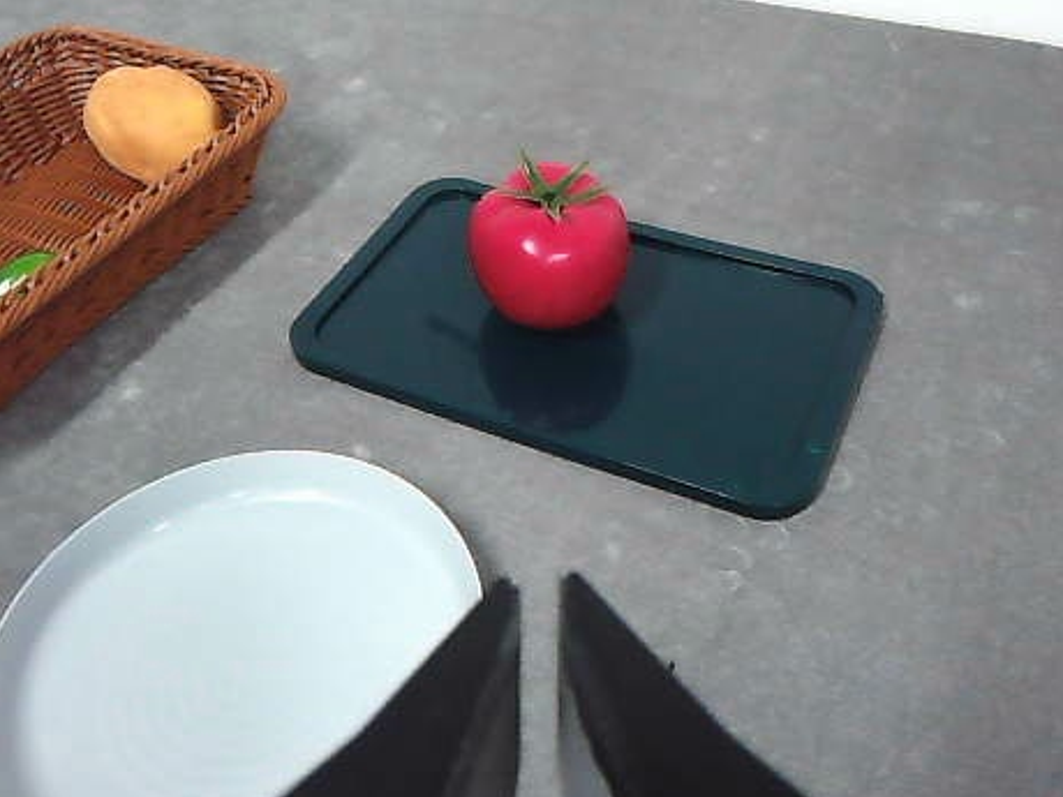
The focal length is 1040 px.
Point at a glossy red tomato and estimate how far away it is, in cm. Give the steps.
Position in the image: (548, 232)
Edge pixels: (495, 188), (606, 305)
Size in pixels = sqrt((606 - 495)^2 + (305 - 188)^2) = 161 px
Actual size ≈ 7.6 cm
Distance from the camera = focal length * actual size / size in pixels = 1040 * 7.6 / 161 = 49.1 cm
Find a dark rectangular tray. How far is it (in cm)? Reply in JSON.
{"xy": [708, 389], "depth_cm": 48.4}
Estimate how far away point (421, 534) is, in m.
0.423
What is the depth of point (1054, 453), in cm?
45.3
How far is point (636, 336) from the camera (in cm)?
51.2
